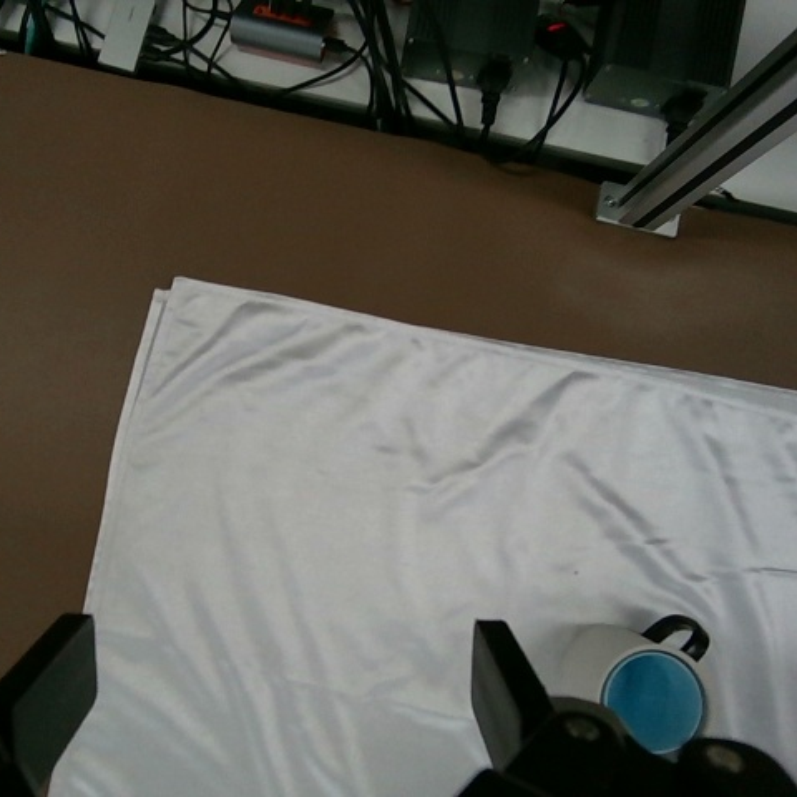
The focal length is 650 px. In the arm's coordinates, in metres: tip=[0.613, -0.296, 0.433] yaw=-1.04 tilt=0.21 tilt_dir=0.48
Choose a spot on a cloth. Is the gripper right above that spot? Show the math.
Cloth: pixel (341, 488)
Spot straight below the gripper: (312, 532)
Gap right in the picture ≈ 0.027 m
Gap up in the picture ≈ 0.039 m
Picture right, in the arm's axes = (cos(yaw), sin(yaw)) = (cos(-1.04), sin(-1.04)) = (0.506, -0.862)
Picture up, in the arm's axes = (-sin(yaw), cos(yaw)) = (0.862, 0.506)
Move = gap right × picture right + gap up × picture up = 0.027 × (0.506, -0.862) + 0.039 × (0.862, 0.506) = (0.047, -0.004) m
Target = tip + move = (0.613, -0.296) + (0.047, -0.004) = (0.660, -0.300) m
Distance to move = √(0.047² + (-0.004)²) = 0.047 m
Lined up (within 0.02 m)? 0.047 ≥ 0.02, so no
